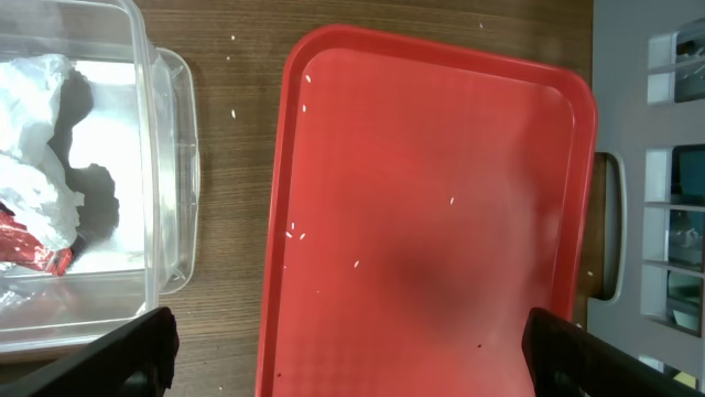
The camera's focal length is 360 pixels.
Please estimate the fingertips' distance from the white tissue @ (32,143). Answer in meters. Just the number. -> 0.256
Please estimate the fingertips' distance from the red-and-white wrapper @ (26,248). Answer in meters. Just the number. -> 0.276
